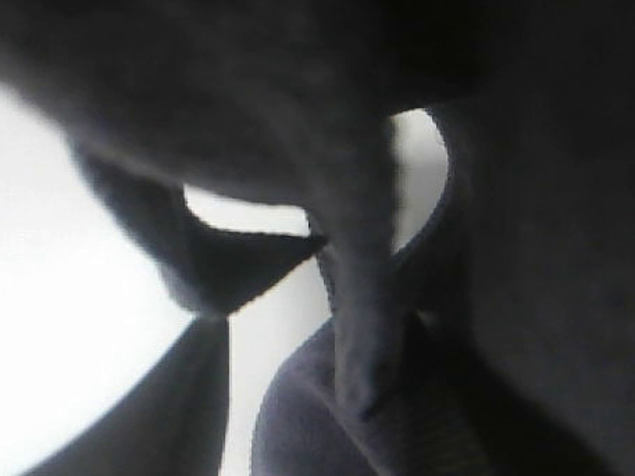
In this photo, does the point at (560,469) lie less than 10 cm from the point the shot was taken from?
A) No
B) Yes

B

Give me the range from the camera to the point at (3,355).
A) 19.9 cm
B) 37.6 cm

A

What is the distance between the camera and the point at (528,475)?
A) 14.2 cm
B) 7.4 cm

B

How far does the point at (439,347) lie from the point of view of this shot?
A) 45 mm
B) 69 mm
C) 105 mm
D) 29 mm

C

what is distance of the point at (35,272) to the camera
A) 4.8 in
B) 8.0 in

B

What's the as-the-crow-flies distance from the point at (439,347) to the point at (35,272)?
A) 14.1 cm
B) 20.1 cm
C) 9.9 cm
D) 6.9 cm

A

